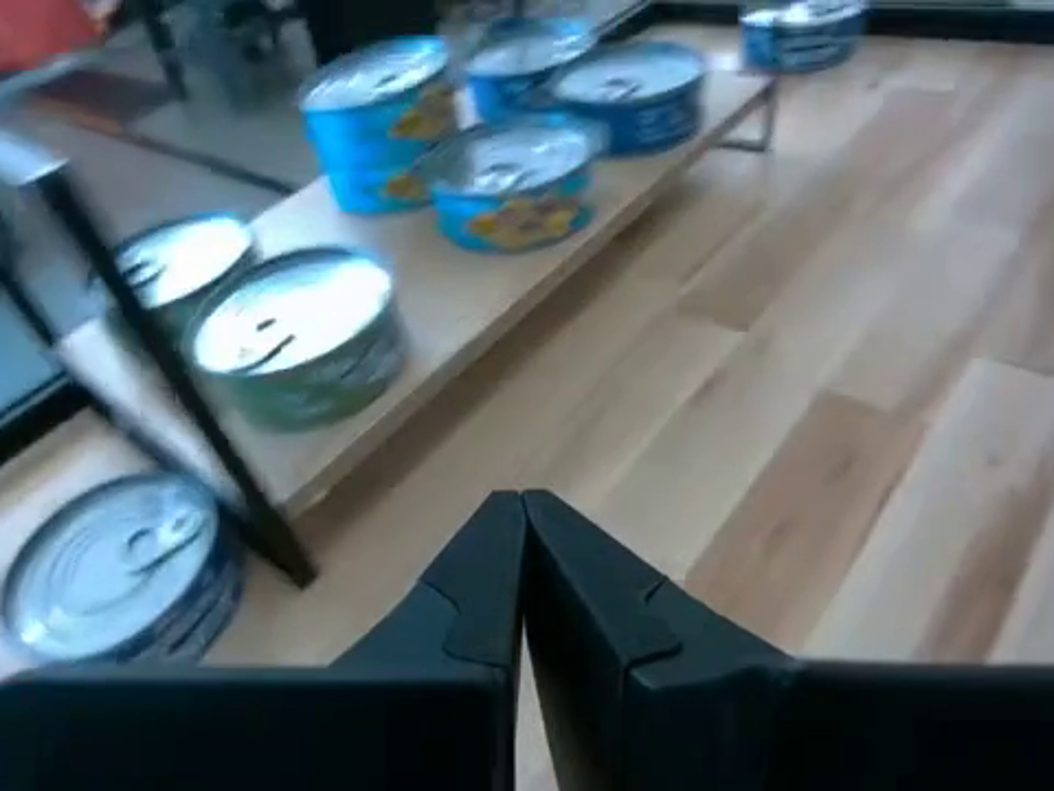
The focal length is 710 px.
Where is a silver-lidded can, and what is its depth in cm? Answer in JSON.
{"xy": [121, 583], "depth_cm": 26.3}
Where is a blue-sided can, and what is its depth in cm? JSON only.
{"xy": [508, 174], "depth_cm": 34.1}
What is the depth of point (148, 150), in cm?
316.7
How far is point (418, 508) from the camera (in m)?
0.30
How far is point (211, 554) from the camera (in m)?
0.27
